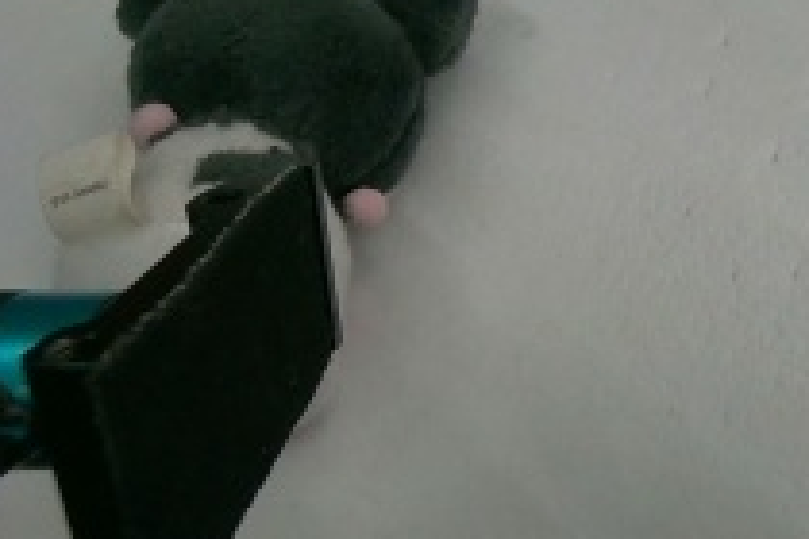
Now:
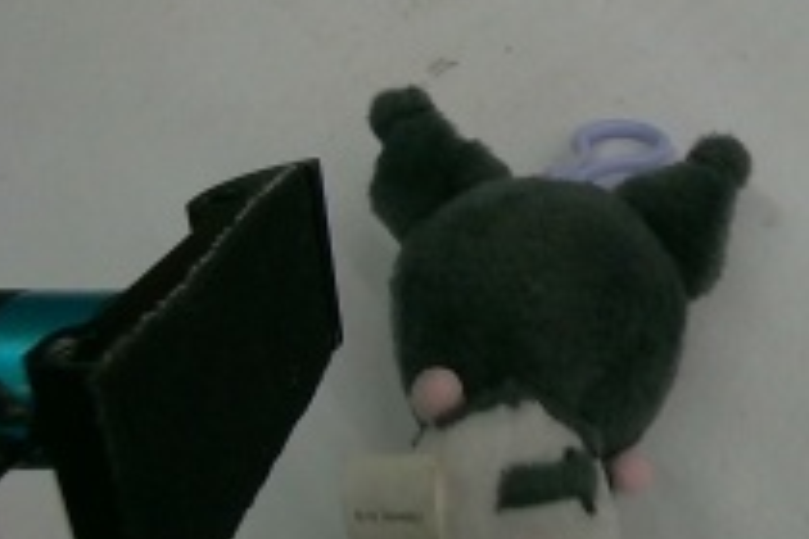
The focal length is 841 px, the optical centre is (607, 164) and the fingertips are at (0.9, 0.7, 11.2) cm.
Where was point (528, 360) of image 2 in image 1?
[239, 89]
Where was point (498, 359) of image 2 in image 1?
[209, 89]
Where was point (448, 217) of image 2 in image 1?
out of view
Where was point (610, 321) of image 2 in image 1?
[319, 52]
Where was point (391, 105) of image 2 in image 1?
out of view
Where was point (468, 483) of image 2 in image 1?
[165, 169]
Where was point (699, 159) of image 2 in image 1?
out of view
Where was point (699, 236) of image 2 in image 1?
[433, 16]
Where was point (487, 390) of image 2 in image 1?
[198, 113]
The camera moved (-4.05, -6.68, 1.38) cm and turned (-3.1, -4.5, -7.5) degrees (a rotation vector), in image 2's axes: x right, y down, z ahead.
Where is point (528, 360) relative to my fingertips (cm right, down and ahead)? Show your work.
In image 1: (239, 89)
Lens distortion: small
Without the rotation = (239, 89) rotated by (3.1, 4.5, 7.5) degrees = (328, 4)
Shift in y = 4 − 360 = -356 px
Pixels from centre = 4 − 164 = -160 px
Depth = (focal length × move down − pixels from centre × move ahead) / shift = (841 × (-6.68) − (-160) × 1.38) / (-356) = (-5617.88 − (-220.8)) / (-356) = -5397.08 / (-356) = 15.2 cm
Right of the camera = (x − centre x) × depth / focal length = (528 − 607) × 15.2 / 841 = -1.4 cm
Down from the camera = (y − centre y) × depth / focal length = (360 − 164) × 15.2 / 841 = 3.5 cm
From the fingertips = (right, down, depth) − fingertips = (-1.4, 3.5, 15.2) − (0.9, 0.7, 11.2) = (-2.3, 2.8, 4.0) cm
Between the fingers? no
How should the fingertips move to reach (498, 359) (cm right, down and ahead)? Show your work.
In image 1: (209, 89)
Lens distortion: small
Without the rotation = (209, 89) rotated by (3.1, 4.5, 7.5) degrees = (300, 0)
Shift in y = 0 − 359 = -359 px
Pixels from centre = 0 − 164 = -164 px
Depth = (focal length × move down − pixels from centre × move ahead) / shift = (841 × (-6.68) − (-164) × 1.38) / (-359) = (-5617.88 − (-226.32)) / (-359) = -5391.56 / (-359) = 15.0 cm
Right of the camera = (x − centre x) × depth / focal length = (498 − 607) × 15.0 / 841 = -1.9 cm
Down from the camera = (y − centre y) × depth / focal length = (359 − 164) × 15.0 / 841 = 3.5 cm
From the fingertips = (right, down, depth) − fingertips = (-1.9, 3.5, 15.0) − (0.9, 0.7, 11.2) = (-2.8, 2.8, 3.8) cm
Between the fingers? no
